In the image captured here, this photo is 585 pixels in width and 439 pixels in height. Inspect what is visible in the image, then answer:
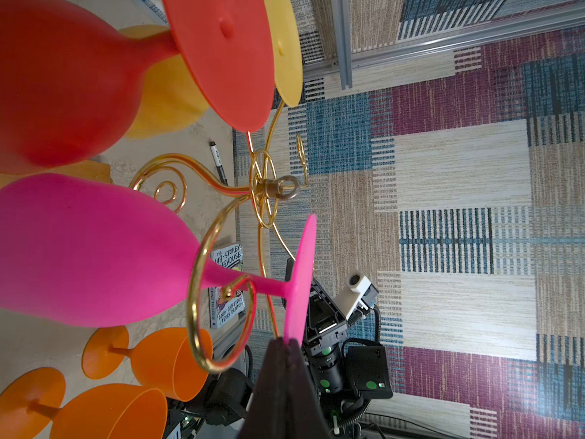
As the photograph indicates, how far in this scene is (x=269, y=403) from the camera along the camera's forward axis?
6.5 centimetres

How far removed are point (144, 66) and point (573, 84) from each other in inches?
35.86

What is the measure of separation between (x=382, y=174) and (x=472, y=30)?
0.388m

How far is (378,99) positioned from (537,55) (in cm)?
36.7

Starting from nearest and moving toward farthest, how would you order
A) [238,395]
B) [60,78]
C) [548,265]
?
[60,78] < [238,395] < [548,265]

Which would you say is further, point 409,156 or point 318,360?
point 409,156

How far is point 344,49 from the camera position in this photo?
1.806ft

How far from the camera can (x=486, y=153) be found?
648mm

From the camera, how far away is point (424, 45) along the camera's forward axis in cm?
65.9

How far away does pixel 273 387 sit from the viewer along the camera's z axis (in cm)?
7.0

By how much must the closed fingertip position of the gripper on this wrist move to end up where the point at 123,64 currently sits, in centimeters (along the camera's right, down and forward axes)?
(-7.2, -11.4, 1.1)

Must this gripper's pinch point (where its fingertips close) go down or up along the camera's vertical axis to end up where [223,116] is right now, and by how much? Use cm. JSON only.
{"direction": "up", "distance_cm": 8.3}

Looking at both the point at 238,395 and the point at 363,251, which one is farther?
the point at 363,251

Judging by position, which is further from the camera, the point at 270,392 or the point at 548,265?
the point at 548,265

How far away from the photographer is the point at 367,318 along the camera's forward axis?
0.747m

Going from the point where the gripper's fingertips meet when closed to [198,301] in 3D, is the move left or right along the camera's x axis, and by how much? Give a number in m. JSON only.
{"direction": "left", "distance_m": 0.027}

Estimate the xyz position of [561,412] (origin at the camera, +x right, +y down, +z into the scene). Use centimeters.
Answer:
(65.4, 43.6, 64.1)

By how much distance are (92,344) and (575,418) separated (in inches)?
41.36

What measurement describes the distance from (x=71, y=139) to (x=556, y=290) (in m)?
0.917

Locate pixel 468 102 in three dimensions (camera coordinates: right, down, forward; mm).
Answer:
(463, -288, 657)

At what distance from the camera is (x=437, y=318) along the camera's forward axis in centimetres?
69.8

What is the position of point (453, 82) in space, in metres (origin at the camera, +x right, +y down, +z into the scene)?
(0.431, -0.345, 0.666)

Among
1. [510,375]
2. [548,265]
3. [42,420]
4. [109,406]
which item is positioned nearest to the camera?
[109,406]

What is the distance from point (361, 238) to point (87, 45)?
0.716m

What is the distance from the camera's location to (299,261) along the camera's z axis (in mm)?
107

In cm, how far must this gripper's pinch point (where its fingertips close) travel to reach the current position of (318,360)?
32.8

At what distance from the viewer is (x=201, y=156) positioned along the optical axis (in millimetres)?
630
